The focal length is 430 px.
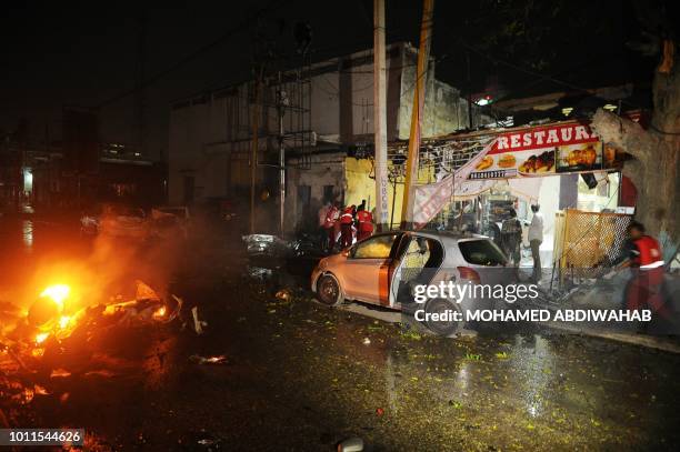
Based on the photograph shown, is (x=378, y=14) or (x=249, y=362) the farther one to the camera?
(x=378, y=14)

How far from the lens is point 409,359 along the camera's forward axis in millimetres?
6062

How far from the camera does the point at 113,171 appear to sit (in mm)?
38312

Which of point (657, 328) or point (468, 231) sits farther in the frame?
point (468, 231)

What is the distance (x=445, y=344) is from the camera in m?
6.68

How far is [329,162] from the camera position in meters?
20.5

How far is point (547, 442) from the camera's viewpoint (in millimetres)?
3953

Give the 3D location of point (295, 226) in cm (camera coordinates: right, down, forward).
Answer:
(-233, 0, 2216)

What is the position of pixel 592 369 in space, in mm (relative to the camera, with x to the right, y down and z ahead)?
(3454, 1958, 5848)

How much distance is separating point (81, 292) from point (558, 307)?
9.37m

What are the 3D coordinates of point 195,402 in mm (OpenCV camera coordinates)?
(-1560, 1901, 4605)

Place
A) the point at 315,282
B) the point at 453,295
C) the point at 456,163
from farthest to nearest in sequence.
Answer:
the point at 456,163
the point at 315,282
the point at 453,295

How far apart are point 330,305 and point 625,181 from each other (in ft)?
27.8

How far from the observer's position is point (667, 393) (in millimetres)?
5102

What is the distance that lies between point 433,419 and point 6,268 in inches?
525

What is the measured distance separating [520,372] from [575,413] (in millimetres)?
1153

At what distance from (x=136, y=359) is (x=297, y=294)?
4.51 metres

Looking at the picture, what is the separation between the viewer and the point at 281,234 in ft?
65.4

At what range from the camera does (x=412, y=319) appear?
26.1 feet

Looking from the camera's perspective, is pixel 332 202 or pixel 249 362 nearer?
pixel 249 362

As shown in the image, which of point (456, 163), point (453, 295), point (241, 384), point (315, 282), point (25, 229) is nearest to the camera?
point (241, 384)

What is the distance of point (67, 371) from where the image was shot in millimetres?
5359

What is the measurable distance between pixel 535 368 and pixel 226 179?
79.8ft
